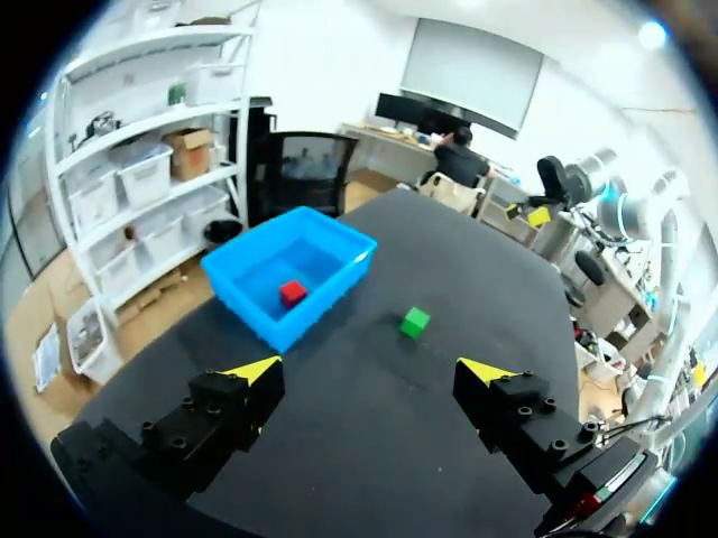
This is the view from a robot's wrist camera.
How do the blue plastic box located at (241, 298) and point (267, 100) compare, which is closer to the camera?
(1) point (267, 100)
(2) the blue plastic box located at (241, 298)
2
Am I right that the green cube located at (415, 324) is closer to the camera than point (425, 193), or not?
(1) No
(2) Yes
2
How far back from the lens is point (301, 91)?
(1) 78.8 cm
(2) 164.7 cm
2
